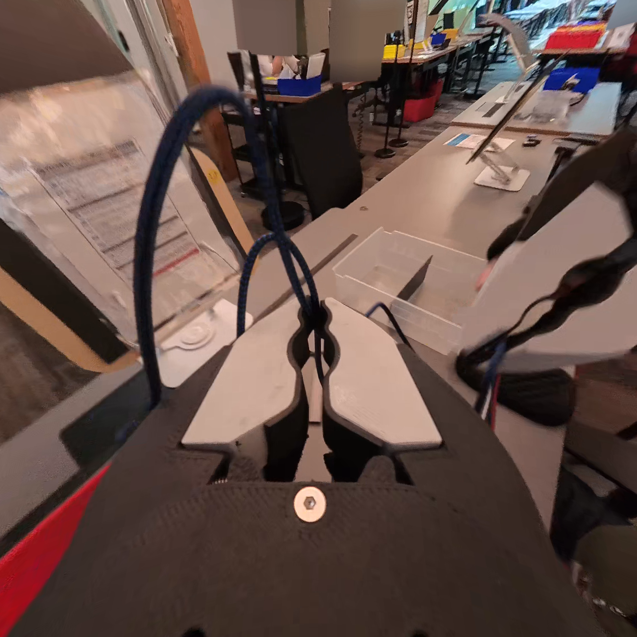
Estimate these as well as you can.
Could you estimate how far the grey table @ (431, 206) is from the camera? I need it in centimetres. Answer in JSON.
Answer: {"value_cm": 99.4}
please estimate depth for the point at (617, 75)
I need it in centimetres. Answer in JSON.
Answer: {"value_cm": 274.6}
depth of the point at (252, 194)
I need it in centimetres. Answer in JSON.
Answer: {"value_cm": 270.2}
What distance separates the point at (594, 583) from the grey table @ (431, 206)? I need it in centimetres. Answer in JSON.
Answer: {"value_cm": 100.0}
